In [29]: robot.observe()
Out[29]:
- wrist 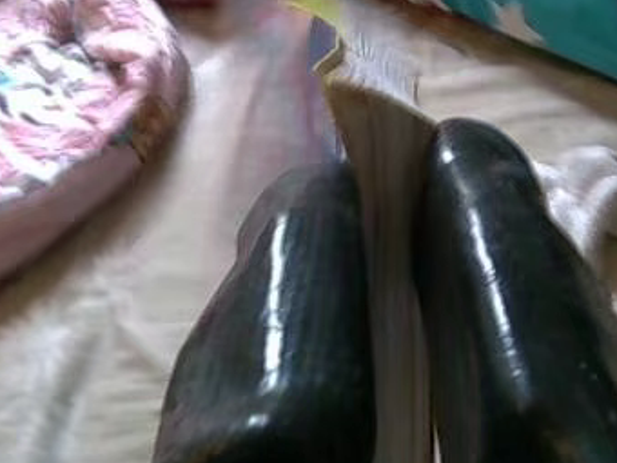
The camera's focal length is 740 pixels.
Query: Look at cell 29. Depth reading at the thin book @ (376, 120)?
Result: roughly 9 cm
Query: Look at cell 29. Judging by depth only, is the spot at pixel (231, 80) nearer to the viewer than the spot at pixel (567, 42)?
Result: nope
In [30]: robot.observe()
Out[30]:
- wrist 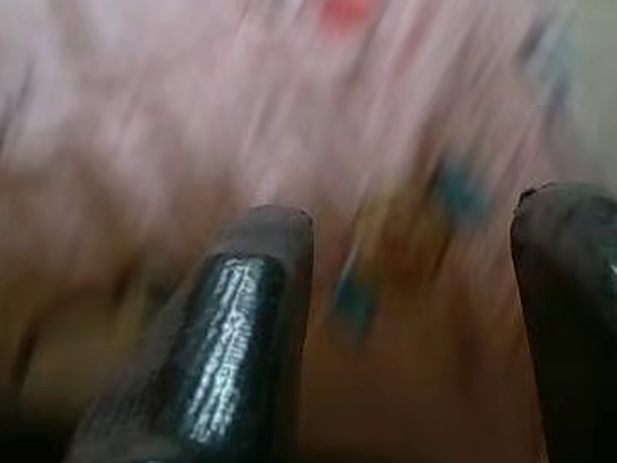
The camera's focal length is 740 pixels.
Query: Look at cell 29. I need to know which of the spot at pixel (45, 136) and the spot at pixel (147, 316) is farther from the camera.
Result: the spot at pixel (45, 136)
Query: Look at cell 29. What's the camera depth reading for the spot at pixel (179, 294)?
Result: roughly 62 cm
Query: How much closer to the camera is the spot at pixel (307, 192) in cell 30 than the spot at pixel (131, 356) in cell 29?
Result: 10 cm
